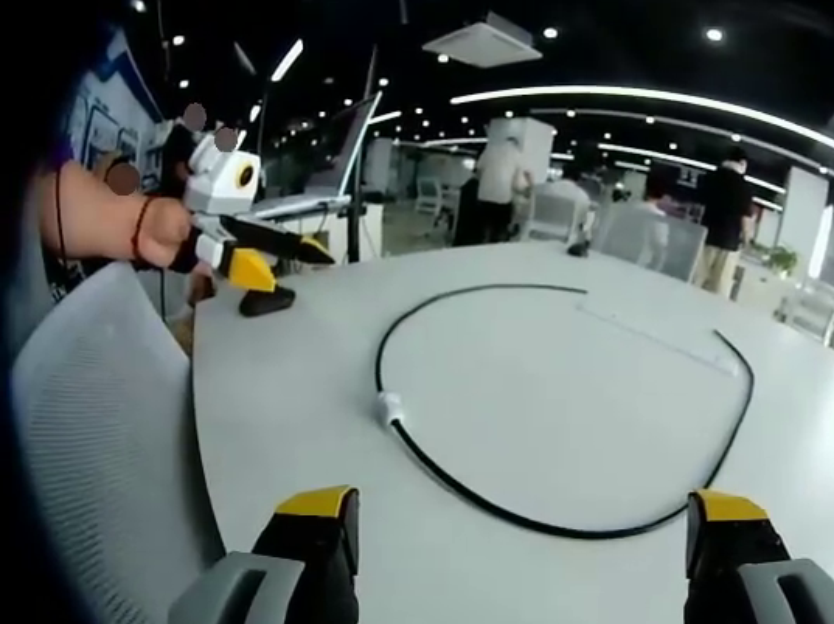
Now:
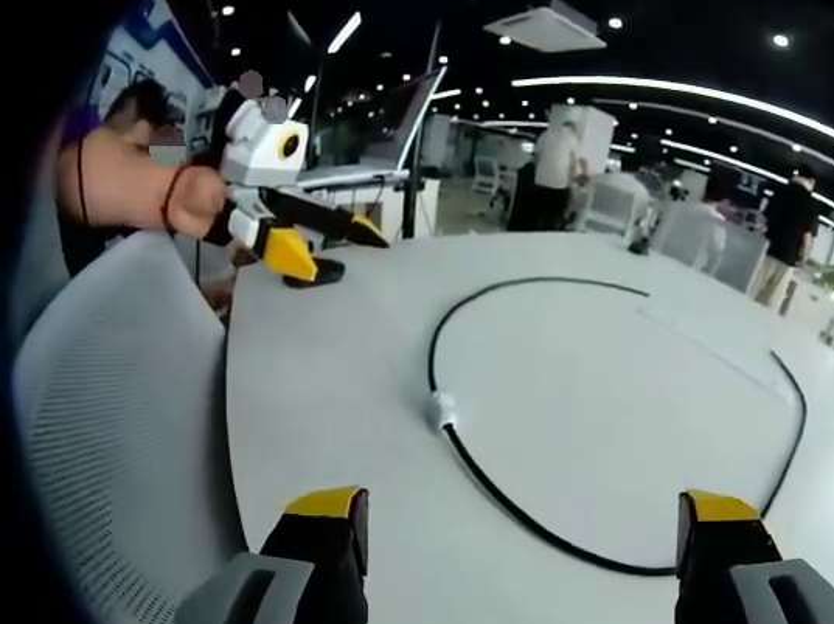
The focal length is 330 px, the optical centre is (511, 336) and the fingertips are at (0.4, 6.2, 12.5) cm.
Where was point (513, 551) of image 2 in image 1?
[476, 534]
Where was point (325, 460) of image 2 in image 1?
[291, 465]
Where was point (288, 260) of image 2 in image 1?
[251, 276]
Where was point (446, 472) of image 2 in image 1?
[398, 465]
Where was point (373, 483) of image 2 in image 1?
[355, 484]
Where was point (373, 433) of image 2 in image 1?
[331, 436]
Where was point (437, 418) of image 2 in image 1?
[385, 416]
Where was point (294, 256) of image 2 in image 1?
[256, 273]
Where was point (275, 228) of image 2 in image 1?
[238, 248]
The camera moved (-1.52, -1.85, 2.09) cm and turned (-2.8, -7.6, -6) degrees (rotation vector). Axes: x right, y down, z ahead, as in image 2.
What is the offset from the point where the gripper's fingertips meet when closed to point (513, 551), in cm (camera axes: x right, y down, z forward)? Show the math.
Same point in image 1: (476, 534)
Lens distortion: too large to triangulate
Depth ≈ 16.7 cm
Right of the camera ≈ 0.1 cm
Down from the camera ≈ 12.9 cm
From the fingertips = (right, down, depth) − fingertips = (0.1, 12.9, 16.7) − (0.4, 6.2, 12.5) = (-0.3, 6.7, 4.2) cm
Between the fingers? no
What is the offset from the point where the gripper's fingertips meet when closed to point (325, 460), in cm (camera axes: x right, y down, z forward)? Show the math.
Same point in image 1: (291, 465)
Lens distortion: large, but it has little effect on this depth
With the camera's turn undone = (291, 465) rotated by (2.8, 7.6, 6) degrees = (342, 419)
Disparity in y = 419 − 460 = -41 px
Pixels from centre = 419 − 336 = 83 px
Depth = (focal length × move down − pixels from centre × move ahead) ÷ disparity = (330 × (-1.85) − 83 × 2.09) ÷ (-41) = (-610.5 − 173.47) ÷ (-41) = -783.97 ÷ (-41) = 19.1 cm
Right of the camera ≈ -12.9 cm
Down from the camera ≈ 8.6 cm
From the fingertips = (right, down, depth) − fingertips = (-12.9, 8.6, 19.1) − (0.4, 6.2, 12.5) = (-13.3, 2.4, 6.6) cm
Between the fingers? no
